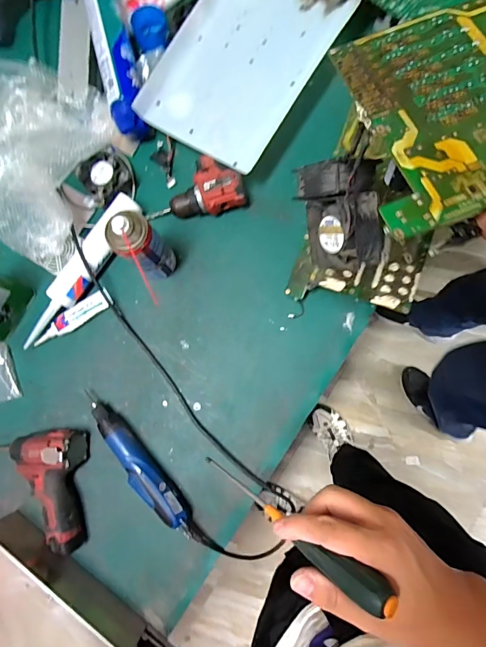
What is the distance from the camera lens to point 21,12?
748 mm

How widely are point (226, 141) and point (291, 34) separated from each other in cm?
21.2

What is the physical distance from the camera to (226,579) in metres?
1.33

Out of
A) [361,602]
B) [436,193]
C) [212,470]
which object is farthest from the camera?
[212,470]

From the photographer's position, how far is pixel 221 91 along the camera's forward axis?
26.72 inches

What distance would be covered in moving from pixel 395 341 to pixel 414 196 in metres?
1.13

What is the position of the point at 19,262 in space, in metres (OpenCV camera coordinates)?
(-0.419, -0.115, 0.723)

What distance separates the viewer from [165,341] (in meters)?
0.68

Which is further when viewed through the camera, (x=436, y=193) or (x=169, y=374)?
(x=169, y=374)

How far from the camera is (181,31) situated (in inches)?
27.10

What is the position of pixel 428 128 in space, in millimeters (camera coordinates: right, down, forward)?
(150, -158, 312)

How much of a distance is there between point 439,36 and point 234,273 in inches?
16.56

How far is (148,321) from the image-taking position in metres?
0.69

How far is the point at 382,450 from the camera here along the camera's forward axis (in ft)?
4.32

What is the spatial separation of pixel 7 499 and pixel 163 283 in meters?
0.46

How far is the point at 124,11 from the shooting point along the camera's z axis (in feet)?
2.32

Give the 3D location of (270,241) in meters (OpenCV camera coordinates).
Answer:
(0.048, -0.143, 0.678)

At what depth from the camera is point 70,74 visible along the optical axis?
71.9 cm

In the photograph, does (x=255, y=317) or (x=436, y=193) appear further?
(x=255, y=317)

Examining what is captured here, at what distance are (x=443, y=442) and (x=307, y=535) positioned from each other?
1.20 meters

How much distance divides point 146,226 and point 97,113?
33.4cm

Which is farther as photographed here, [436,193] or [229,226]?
[229,226]

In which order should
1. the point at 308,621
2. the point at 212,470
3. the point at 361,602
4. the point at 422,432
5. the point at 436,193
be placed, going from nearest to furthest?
1. the point at 361,602
2. the point at 436,193
3. the point at 308,621
4. the point at 212,470
5. the point at 422,432
